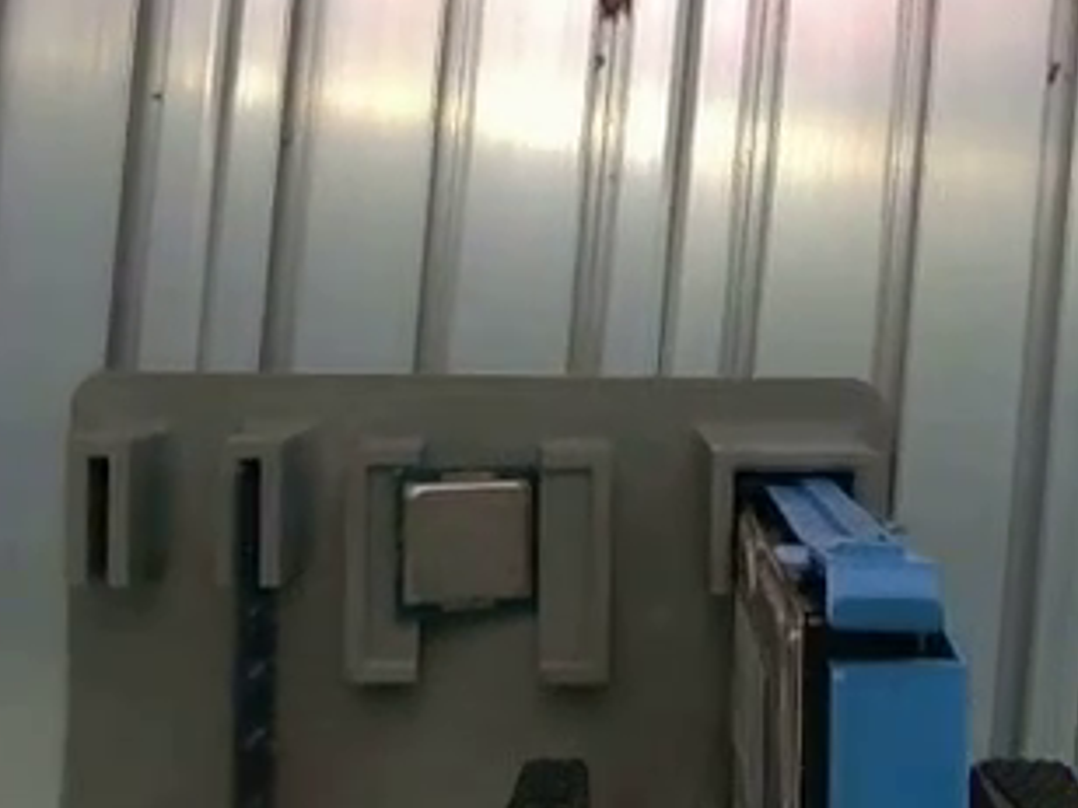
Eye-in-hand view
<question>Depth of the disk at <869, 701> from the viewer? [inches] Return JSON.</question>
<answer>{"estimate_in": 8.0}</answer>
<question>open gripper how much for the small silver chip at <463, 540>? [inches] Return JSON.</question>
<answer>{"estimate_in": 1.2}</answer>
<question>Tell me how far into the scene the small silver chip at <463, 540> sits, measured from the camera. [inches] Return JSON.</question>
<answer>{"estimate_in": 13.5}</answer>
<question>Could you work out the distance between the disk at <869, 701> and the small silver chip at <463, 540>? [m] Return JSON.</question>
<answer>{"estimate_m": 0.162}</answer>
